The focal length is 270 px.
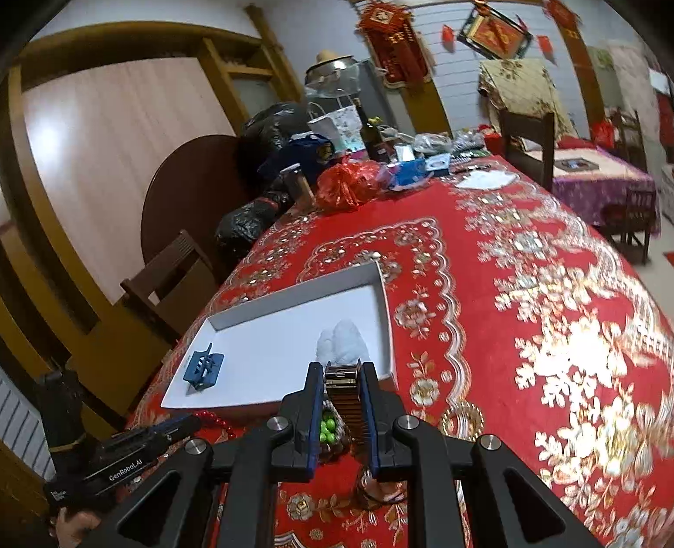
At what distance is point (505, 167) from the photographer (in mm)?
650

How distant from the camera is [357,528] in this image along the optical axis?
0.446ft

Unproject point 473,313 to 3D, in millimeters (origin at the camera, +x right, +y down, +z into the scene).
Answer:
(158, 42, 281)

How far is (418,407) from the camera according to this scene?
21.5cm

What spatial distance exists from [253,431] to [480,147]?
1.167 meters

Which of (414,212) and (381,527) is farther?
(414,212)

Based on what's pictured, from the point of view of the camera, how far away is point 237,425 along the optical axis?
0.886ft

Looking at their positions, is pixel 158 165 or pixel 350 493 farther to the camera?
pixel 158 165

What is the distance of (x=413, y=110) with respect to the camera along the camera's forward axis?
228.2cm

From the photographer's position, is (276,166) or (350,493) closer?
(350,493)

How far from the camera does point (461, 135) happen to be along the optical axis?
98.7 centimetres

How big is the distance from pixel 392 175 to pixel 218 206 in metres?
1.020

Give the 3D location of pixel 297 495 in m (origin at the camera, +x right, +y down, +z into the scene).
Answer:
(-0.035, 0.194, 0.177)

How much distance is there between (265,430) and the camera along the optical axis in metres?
0.070

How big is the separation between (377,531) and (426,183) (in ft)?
2.625

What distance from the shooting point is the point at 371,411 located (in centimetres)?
8.1

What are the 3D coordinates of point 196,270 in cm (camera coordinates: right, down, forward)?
(-58.3, -2.8, 101.1)

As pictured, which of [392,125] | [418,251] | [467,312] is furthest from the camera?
[392,125]

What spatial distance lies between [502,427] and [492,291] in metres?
0.177

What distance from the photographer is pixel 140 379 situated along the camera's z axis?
2.329 feet

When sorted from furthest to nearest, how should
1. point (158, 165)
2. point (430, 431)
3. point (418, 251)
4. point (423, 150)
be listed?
point (158, 165), point (423, 150), point (418, 251), point (430, 431)

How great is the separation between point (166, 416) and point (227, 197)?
4.301ft

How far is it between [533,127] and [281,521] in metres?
0.984
